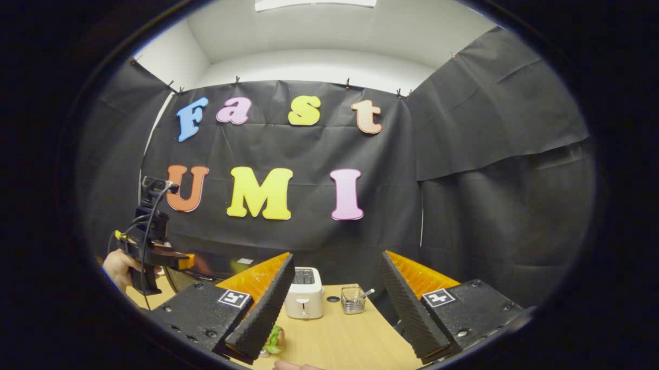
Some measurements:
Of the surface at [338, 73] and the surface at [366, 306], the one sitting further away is the surface at [338, 73].
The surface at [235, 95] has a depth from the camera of 920mm.
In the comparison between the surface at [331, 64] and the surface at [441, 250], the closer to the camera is the surface at [441, 250].
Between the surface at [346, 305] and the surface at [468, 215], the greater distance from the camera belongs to the surface at [468, 215].
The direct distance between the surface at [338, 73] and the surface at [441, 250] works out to 1529mm.
